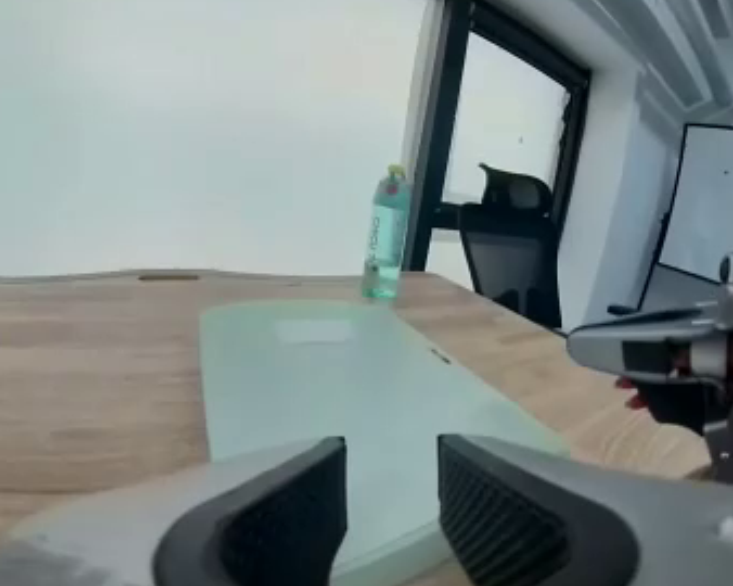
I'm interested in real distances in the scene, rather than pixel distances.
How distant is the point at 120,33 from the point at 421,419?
113.4 centimetres

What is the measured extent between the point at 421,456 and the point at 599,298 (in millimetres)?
1683

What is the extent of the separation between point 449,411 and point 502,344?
32.6 centimetres

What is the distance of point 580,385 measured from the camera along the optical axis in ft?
1.402

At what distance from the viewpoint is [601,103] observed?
1.194m

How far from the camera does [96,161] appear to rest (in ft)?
2.371

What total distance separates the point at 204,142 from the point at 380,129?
1.852 ft

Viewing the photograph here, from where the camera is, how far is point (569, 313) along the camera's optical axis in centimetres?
148.4

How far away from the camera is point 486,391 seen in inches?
11.52

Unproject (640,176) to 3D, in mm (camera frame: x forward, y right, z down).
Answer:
(1282, 1394, -574)

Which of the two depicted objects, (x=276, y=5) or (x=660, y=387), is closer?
(x=660, y=387)

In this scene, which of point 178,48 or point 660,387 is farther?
point 178,48

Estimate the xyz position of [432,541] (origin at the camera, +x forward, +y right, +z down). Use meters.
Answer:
(0.163, 0.036, 0.144)

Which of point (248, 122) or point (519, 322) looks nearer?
point (519, 322)

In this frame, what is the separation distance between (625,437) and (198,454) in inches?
18.06

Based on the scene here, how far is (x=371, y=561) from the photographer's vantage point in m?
0.141

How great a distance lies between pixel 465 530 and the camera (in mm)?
91

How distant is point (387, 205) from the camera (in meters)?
0.611

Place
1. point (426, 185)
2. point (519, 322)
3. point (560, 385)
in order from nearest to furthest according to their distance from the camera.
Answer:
point (560, 385) < point (519, 322) < point (426, 185)

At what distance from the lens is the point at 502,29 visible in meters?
0.968

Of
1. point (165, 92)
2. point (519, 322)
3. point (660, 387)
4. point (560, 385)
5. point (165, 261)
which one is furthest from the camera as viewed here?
point (165, 261)

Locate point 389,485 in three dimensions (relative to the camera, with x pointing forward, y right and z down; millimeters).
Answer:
(184, 13, 117)

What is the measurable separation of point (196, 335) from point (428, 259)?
0.960 m
